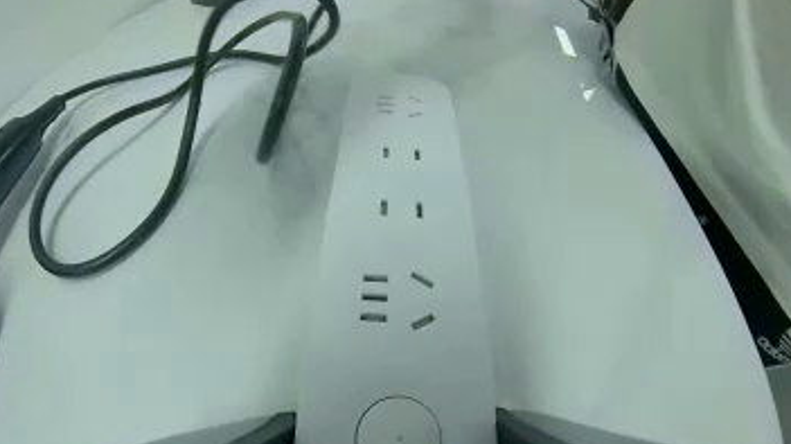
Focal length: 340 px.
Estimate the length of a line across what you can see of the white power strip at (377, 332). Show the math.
Actual span ~ 5.7 cm
Opposite edges: (309, 332), (485, 332)
Apparent span = 485 - 309 = 176 px
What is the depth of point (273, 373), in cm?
11.1
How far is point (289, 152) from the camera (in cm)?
17.0
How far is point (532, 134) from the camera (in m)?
0.197
